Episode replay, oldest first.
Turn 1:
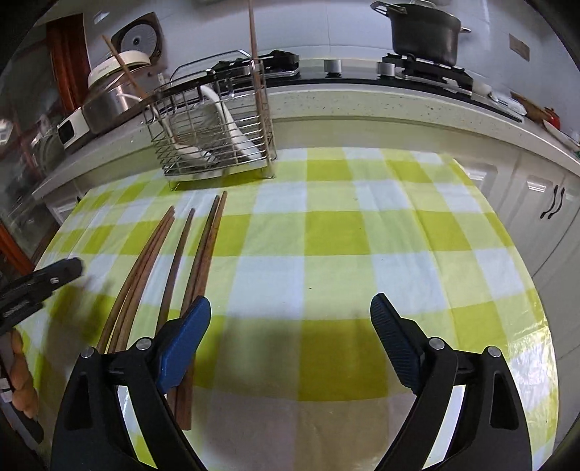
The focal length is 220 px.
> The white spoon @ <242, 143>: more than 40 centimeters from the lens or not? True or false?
False
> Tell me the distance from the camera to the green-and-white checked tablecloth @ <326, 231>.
Roughly 20.5 centimeters
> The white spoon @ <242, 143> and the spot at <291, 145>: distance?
Roughly 10.6 centimeters
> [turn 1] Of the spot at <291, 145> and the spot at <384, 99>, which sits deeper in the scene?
The spot at <291, 145>
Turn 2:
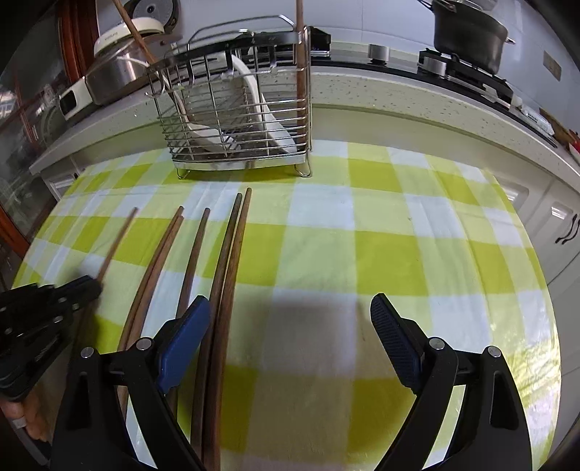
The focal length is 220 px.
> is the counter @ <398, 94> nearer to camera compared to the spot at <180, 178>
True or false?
True
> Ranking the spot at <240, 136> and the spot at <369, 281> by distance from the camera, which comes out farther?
The spot at <240, 136>
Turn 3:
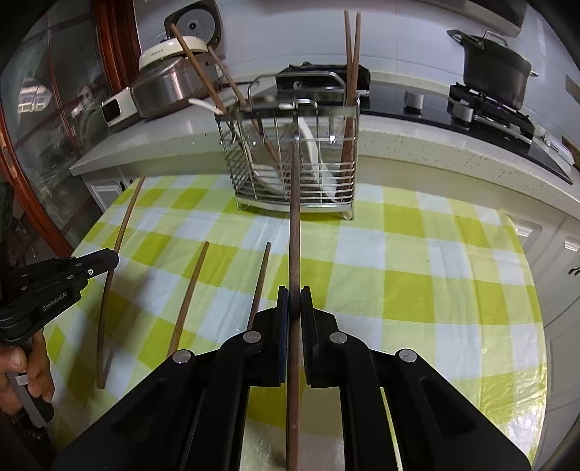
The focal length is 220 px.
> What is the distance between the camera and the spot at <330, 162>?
Roughly 23.8 centimeters
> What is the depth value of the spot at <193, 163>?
Roughly 38.9 centimeters
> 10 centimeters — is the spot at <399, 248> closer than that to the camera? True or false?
False
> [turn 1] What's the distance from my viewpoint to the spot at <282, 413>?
Roughly 10.5 centimeters
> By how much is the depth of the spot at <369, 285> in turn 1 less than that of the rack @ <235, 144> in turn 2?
4.3 centimeters
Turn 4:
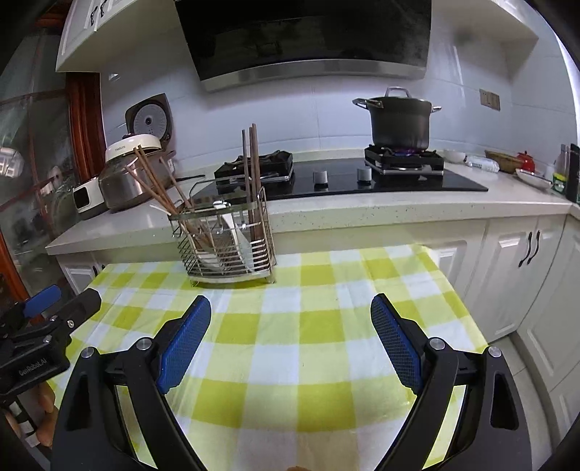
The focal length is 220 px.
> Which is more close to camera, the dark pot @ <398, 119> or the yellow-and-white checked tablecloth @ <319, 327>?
The yellow-and-white checked tablecloth
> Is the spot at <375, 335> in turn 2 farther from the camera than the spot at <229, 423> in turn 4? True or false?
False
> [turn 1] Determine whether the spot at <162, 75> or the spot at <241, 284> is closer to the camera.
The spot at <241, 284>
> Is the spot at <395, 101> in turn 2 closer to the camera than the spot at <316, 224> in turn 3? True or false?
True
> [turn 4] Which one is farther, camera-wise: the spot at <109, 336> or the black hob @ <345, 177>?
The black hob @ <345, 177>
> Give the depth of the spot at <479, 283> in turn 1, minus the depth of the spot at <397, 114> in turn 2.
-7.9 centimeters
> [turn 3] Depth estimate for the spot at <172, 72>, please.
Roughly 44.1 centimeters
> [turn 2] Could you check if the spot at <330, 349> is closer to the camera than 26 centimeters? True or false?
True
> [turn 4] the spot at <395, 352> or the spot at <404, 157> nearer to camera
The spot at <395, 352>
